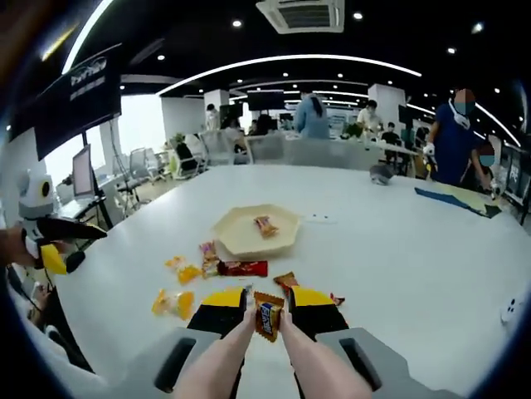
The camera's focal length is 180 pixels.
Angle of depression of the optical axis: 24 degrees
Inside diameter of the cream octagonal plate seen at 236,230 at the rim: 19 cm
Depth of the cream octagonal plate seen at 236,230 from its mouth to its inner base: 3 cm
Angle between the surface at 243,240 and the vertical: 89 degrees
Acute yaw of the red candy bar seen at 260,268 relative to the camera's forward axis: 88 degrees
